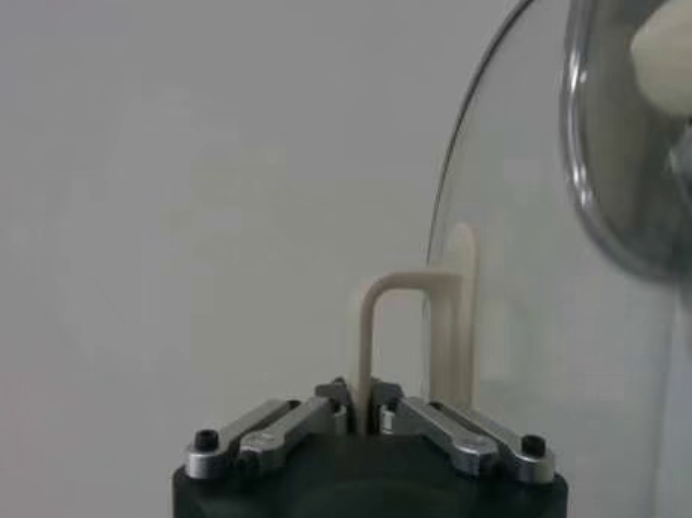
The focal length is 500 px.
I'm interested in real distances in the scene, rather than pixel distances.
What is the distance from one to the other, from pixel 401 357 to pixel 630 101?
0.344 m

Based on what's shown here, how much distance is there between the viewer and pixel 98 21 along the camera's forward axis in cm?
56.5

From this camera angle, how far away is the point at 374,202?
559 millimetres

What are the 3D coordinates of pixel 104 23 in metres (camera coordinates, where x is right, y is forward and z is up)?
(-0.278, 0.565, 0.271)

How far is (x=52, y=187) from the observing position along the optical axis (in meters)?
0.583

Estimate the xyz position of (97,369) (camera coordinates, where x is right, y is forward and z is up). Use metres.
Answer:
(-0.302, 0.591, -0.134)

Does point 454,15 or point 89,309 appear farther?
point 89,309

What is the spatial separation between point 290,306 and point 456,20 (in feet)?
1.196

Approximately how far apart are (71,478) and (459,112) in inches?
25.06

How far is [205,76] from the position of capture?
1.853 ft

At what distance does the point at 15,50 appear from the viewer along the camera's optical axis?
577 mm

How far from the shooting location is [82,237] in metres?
0.585

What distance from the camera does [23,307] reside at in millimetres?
594

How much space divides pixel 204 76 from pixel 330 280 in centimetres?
27.5

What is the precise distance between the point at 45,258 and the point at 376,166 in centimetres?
41.0

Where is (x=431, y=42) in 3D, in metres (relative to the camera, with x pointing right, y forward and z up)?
(0.094, 0.545, 0.236)

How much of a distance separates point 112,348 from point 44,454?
0.538 ft

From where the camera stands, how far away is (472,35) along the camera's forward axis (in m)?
0.541

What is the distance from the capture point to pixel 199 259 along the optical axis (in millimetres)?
576
